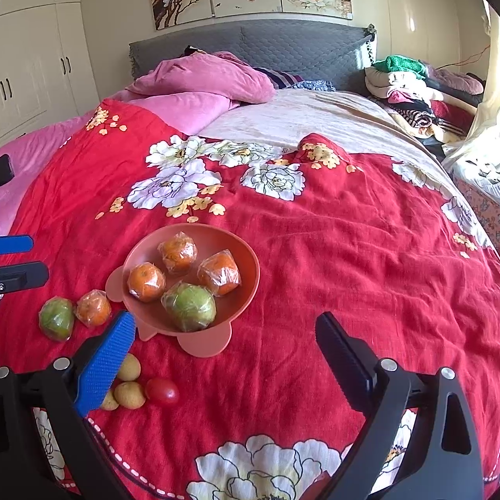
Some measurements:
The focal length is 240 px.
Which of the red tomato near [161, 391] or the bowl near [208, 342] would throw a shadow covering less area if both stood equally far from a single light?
the red tomato
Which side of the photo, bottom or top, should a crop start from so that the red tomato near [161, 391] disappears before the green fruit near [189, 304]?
bottom
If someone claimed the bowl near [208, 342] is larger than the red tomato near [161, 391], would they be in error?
no
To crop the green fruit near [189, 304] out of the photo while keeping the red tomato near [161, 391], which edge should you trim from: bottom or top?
top
